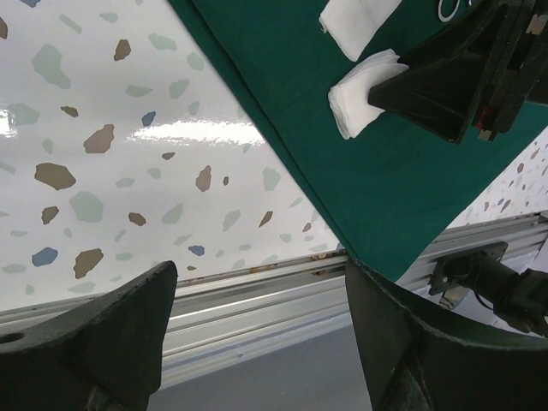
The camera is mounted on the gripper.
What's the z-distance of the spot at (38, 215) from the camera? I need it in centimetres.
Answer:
~20.5 centimetres.
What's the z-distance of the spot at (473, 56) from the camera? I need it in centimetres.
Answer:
~20.2 centimetres.
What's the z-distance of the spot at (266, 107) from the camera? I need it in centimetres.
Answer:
~24.6 centimetres.
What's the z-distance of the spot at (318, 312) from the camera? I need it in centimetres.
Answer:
~40.3 centimetres.
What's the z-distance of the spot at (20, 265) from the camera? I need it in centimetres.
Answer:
~21.2 centimetres.
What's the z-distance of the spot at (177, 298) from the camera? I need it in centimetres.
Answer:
~29.0 centimetres.
